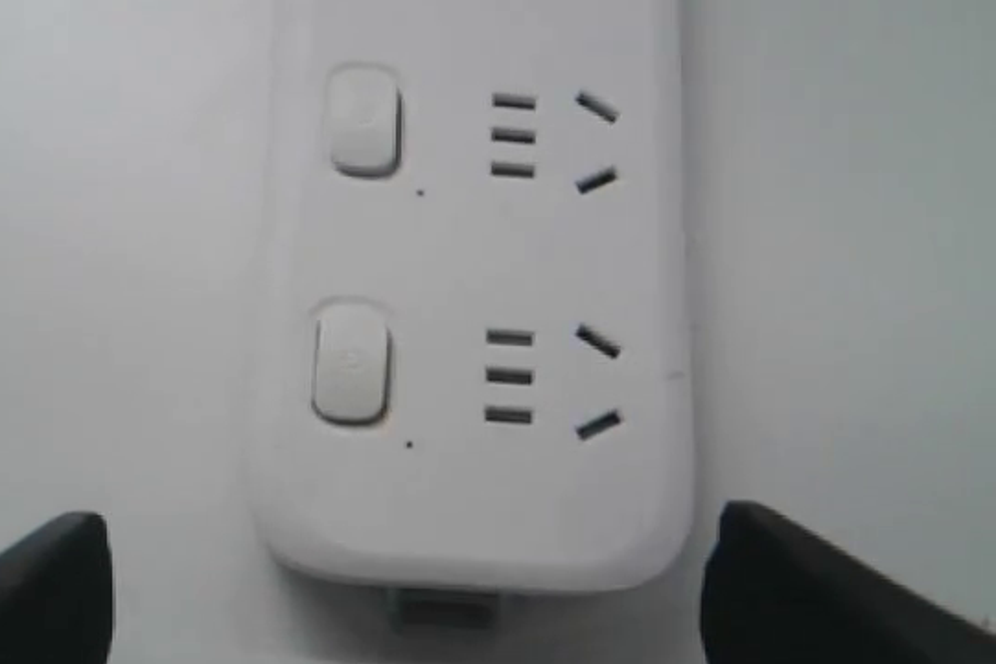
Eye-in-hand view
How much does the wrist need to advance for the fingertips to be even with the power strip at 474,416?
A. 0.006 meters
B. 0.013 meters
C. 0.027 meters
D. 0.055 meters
C.
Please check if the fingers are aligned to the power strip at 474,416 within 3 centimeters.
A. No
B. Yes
B.
